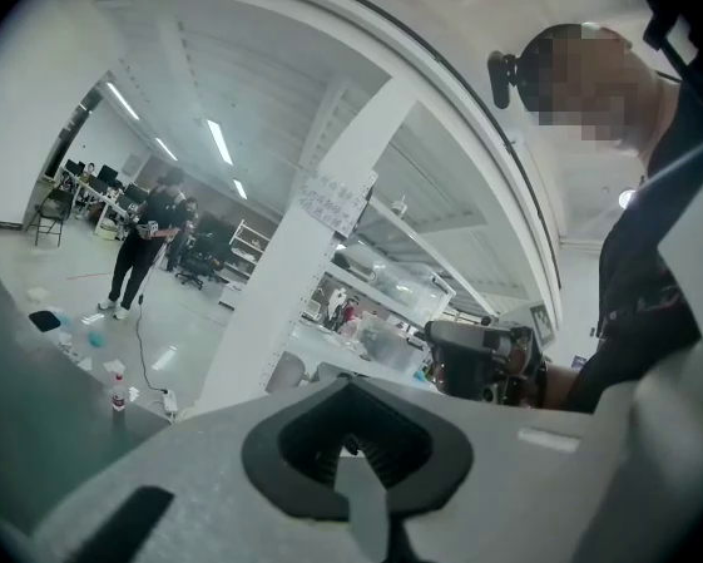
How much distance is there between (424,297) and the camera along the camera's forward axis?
1.218 m

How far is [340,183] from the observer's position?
0.795 meters

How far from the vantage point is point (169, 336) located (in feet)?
5.159

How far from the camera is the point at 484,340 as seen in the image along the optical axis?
0.190m

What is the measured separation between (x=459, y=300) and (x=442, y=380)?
1844mm

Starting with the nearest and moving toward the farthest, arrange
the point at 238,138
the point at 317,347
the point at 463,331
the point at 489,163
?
the point at 463,331 → the point at 317,347 → the point at 489,163 → the point at 238,138

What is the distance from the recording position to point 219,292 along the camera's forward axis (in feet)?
12.316

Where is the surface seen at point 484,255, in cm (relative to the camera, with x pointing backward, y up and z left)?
(-253.4, 40.6, -199.2)

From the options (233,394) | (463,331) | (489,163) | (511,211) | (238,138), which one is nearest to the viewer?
(463,331)

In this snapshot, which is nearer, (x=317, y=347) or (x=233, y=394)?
(x=233, y=394)

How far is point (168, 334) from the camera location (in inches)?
62.58

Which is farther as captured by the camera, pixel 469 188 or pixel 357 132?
pixel 469 188

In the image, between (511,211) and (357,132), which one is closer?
(357,132)

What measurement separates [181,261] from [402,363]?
477.2cm

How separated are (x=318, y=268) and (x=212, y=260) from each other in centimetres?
450.5

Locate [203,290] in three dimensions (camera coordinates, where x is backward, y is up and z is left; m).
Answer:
(-3.357, -0.164, 3.114)

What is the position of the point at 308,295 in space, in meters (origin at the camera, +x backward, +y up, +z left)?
(-0.888, -0.066, 0.203)

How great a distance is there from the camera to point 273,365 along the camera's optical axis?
0.845 metres

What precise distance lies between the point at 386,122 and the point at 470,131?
0.847 m

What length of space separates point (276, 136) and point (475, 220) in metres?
2.817

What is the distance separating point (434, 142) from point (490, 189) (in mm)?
606

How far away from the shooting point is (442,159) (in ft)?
4.270

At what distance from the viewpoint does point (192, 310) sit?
7.841ft
